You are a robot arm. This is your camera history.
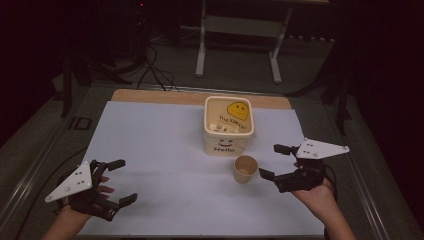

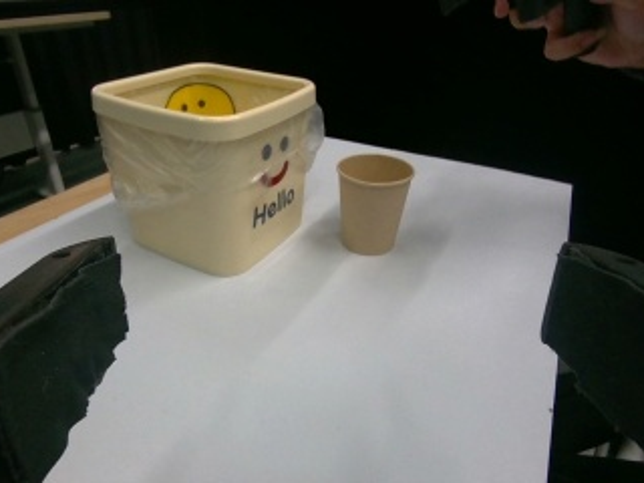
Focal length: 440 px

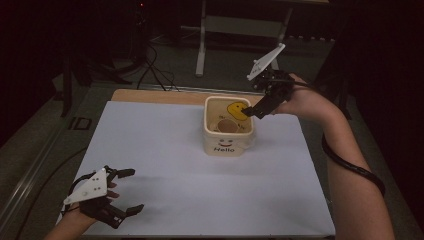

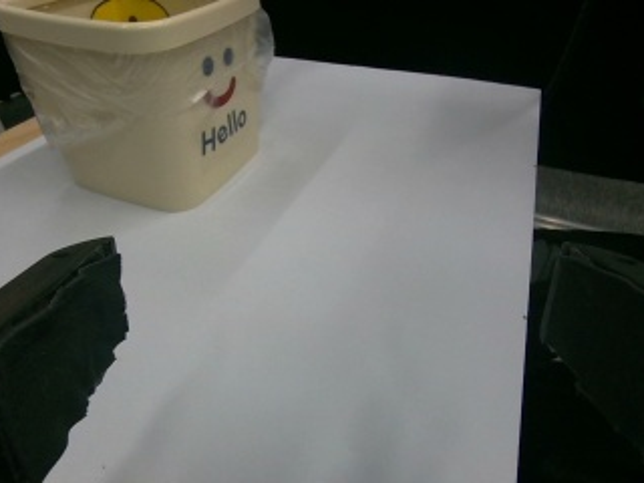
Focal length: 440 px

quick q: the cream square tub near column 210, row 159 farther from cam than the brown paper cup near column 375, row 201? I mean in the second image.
no

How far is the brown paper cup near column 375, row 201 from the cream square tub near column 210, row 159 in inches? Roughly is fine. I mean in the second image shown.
6

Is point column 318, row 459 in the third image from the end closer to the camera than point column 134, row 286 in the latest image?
yes

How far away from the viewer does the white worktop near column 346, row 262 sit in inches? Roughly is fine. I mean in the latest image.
12

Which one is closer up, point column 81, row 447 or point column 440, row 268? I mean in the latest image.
point column 81, row 447

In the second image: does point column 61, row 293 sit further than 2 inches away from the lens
yes

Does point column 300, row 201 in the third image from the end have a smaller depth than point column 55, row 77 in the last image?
no

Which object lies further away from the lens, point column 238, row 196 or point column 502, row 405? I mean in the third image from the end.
point column 238, row 196

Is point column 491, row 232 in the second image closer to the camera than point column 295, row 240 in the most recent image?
no

